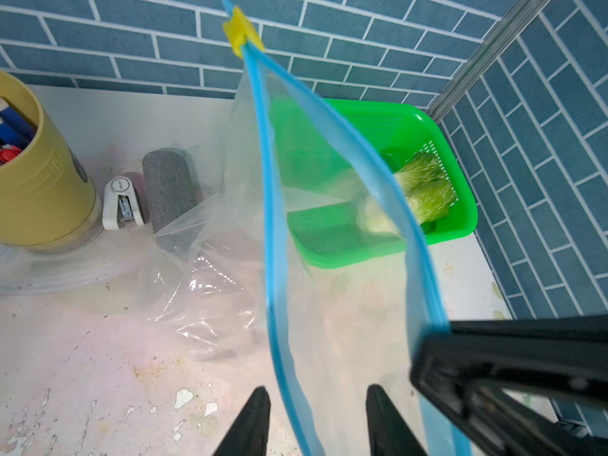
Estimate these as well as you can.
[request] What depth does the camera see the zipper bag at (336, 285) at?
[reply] 16.6 inches
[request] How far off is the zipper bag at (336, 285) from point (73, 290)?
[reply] 13.7 inches
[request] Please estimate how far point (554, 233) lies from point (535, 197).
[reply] 3.1 inches
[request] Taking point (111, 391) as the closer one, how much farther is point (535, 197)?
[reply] 8.6 inches
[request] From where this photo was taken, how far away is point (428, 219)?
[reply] 18.2 inches
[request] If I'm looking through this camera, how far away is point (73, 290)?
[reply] 12.6 inches
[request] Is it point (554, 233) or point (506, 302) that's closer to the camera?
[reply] point (554, 233)
